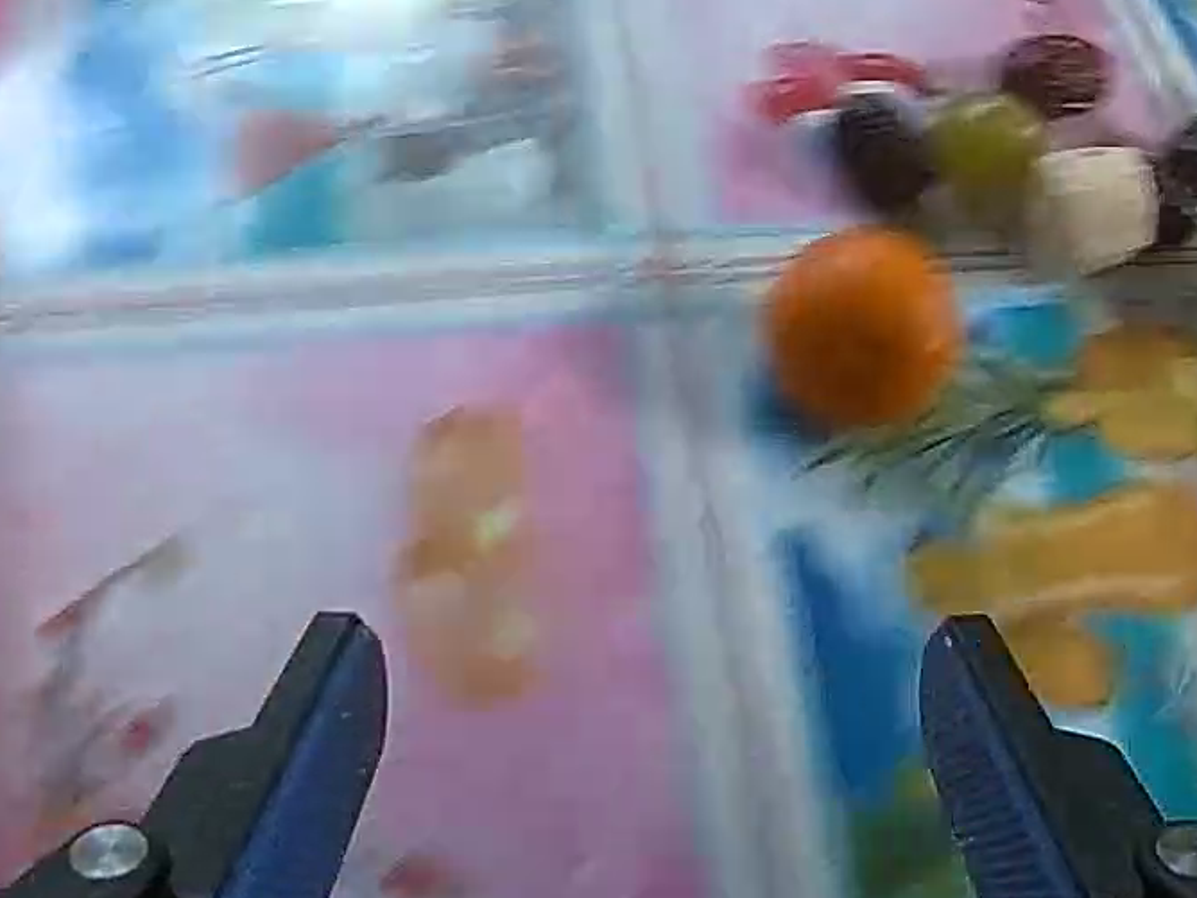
1. Checking: how far is the orange near (859,310) from my camera right now in inches?
The camera is 7 inches from the orange near (859,310).
2. Is the orange near (859,310)'s width under 2.3 inches? Write 1 for yes and 0 for no.
1
